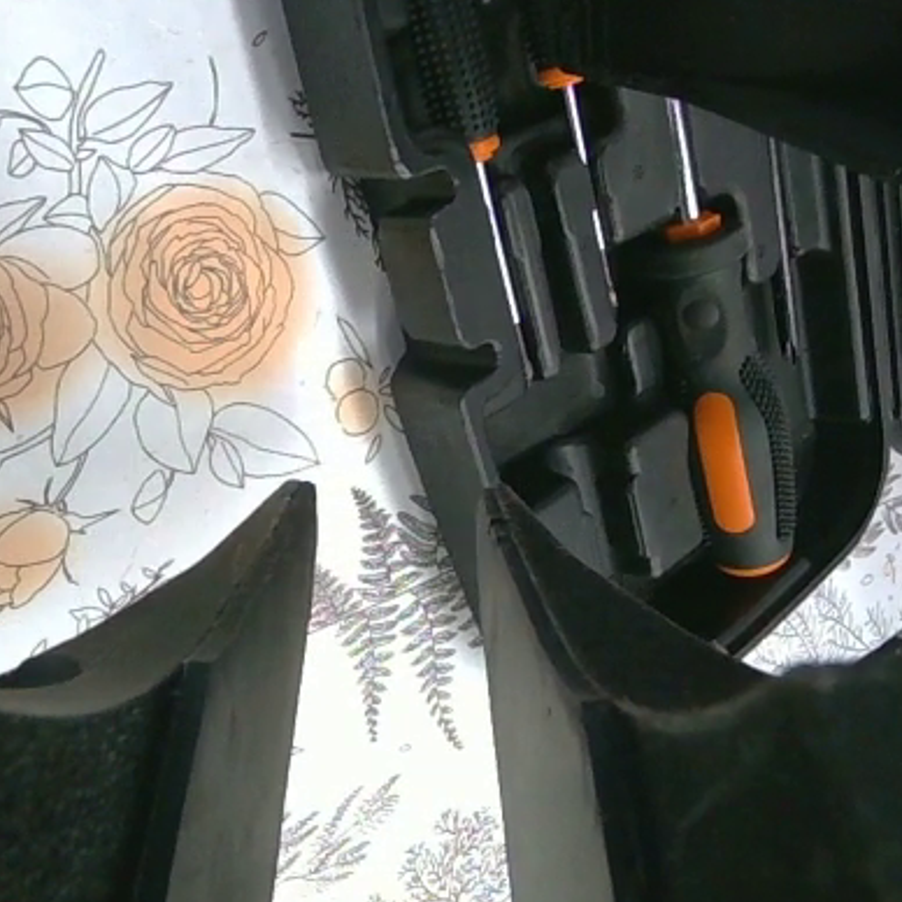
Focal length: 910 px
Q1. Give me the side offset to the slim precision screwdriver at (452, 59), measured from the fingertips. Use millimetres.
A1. Right by 11 mm.

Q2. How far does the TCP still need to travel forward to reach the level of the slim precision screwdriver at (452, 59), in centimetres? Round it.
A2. Approx. 7 cm.

